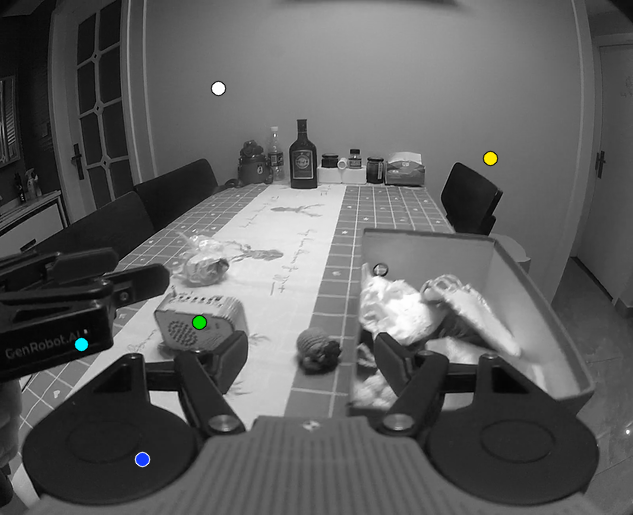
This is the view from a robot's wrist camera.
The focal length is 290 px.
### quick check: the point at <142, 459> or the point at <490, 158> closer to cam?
point at <142, 459>

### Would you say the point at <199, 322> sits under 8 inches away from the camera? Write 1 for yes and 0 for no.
0

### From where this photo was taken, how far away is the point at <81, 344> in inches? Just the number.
3

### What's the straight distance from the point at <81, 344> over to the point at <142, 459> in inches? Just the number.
3

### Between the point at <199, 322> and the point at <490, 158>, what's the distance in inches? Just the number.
48

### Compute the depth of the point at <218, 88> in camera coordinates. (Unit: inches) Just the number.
42

